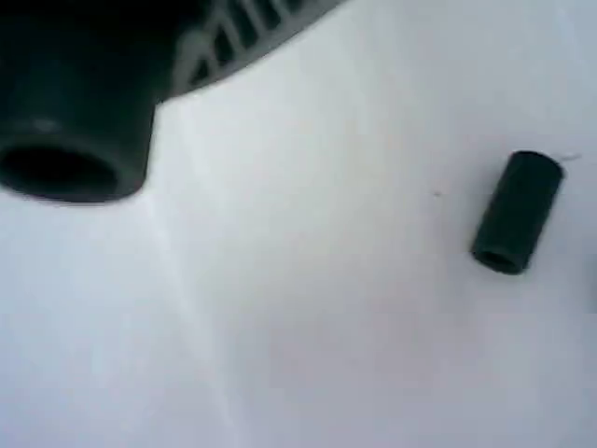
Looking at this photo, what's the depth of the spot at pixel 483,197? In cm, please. ~24.6 centimeters
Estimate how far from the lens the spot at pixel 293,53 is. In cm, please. ~25.1 centimeters
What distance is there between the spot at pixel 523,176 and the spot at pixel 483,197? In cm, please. ~2.5 centimeters
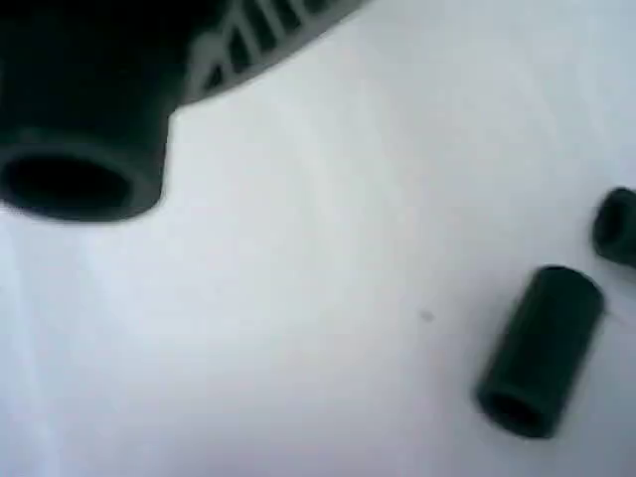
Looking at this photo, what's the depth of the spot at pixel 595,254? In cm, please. ~21.6 centimeters
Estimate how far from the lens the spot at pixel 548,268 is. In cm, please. ~21.7 centimeters
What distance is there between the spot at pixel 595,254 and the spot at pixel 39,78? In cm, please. ~23.2 centimeters
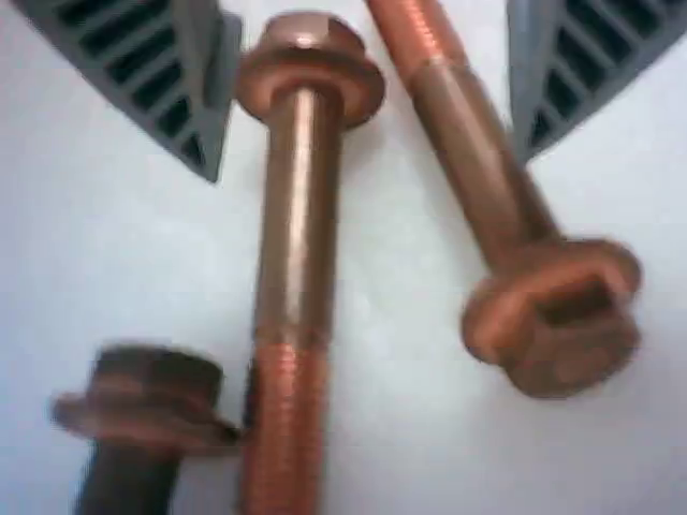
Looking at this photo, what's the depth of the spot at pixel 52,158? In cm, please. ~13.1 centimeters
